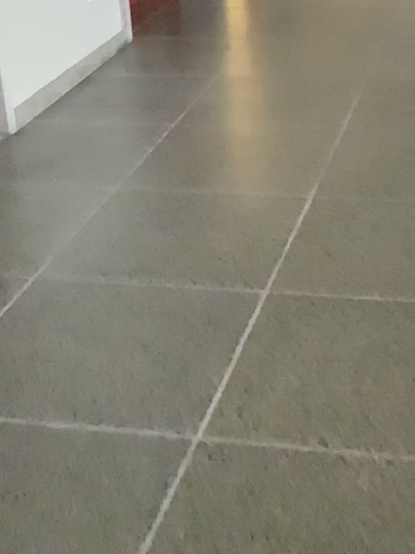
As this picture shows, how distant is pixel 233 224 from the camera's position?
346 centimetres

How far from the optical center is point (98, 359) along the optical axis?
2.80m

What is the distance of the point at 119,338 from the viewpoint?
2.88 meters

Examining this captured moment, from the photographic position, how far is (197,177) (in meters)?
3.83

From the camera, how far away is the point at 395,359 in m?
2.69

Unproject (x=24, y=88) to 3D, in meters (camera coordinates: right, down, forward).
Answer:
(-0.76, -0.78, 4.57)

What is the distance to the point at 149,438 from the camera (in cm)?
249

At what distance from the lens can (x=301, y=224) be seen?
3422 millimetres

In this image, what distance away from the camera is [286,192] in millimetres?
3656

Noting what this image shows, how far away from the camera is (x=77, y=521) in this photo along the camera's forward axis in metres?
2.26
